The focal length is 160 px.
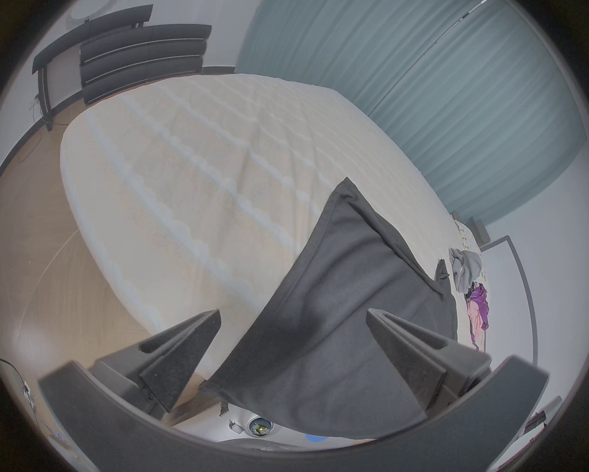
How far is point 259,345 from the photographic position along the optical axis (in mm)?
126

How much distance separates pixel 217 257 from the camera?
14.6 cm

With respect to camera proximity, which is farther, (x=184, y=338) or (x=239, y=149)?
(x=239, y=149)

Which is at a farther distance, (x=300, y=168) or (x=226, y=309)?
(x=300, y=168)

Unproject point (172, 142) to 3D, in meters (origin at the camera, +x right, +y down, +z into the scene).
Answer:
(-0.169, -0.130, 0.167)

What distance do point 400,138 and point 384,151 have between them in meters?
0.89

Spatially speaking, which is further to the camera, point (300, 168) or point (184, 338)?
point (300, 168)

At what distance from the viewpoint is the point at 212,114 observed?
8.89 inches

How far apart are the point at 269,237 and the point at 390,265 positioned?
22.6cm

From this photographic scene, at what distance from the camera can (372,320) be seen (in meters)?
0.08

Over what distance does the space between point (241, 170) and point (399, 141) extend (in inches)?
62.93

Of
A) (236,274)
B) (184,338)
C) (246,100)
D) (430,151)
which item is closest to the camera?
(184,338)

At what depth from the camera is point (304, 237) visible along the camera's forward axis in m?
0.20

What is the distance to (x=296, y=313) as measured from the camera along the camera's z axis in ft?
0.50

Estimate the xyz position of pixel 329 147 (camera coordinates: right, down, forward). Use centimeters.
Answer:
(8.4, -21.2, 34.8)

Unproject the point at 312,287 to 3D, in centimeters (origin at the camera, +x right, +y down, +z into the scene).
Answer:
(2.1, 5.7, 17.3)

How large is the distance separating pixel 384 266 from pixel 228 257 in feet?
0.81

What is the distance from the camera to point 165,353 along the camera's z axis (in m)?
0.04

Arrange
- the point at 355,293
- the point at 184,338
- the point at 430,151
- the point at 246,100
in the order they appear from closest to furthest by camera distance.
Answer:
the point at 184,338, the point at 355,293, the point at 246,100, the point at 430,151

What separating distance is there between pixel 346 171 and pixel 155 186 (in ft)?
1.14

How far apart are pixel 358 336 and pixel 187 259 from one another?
212mm

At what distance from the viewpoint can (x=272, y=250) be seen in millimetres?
178

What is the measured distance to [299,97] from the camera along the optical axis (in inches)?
17.96
